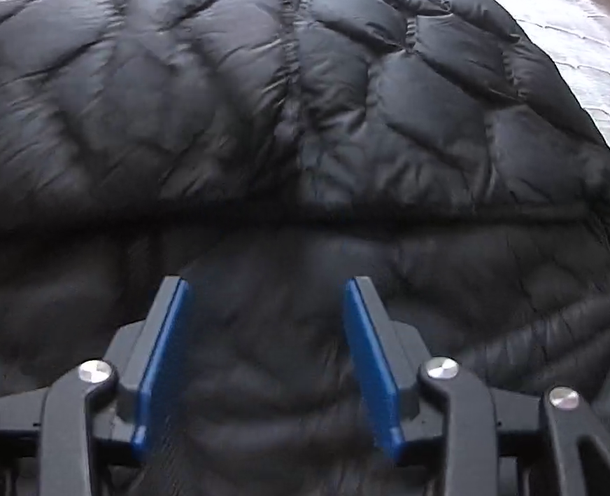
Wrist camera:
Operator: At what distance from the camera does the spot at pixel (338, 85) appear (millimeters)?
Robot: 222 millimetres
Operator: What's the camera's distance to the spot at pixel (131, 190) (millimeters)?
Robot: 165 millimetres
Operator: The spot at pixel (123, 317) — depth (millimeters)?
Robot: 162 millimetres
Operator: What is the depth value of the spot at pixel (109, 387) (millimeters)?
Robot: 74 millimetres
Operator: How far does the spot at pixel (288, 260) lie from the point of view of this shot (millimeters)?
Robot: 184 millimetres
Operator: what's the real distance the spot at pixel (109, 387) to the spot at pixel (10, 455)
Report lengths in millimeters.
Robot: 28 millimetres
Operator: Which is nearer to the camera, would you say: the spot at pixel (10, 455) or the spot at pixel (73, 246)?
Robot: The spot at pixel (10, 455)
